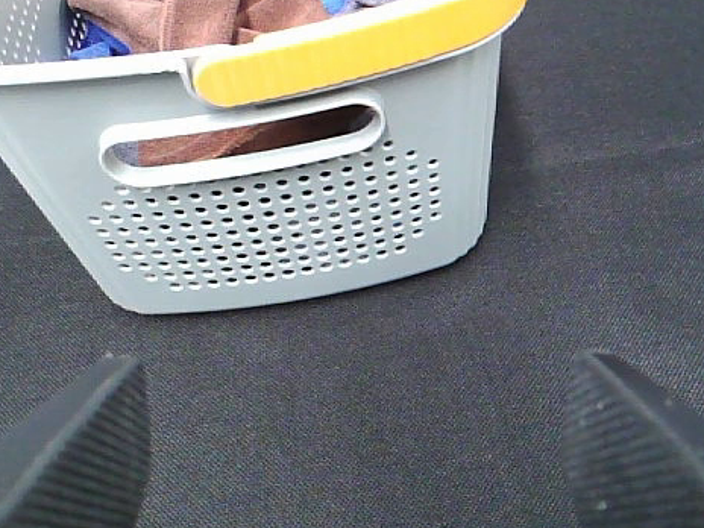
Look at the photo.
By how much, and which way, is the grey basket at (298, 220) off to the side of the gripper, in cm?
Left: 2.4 cm
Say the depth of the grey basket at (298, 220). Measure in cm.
36.9 cm
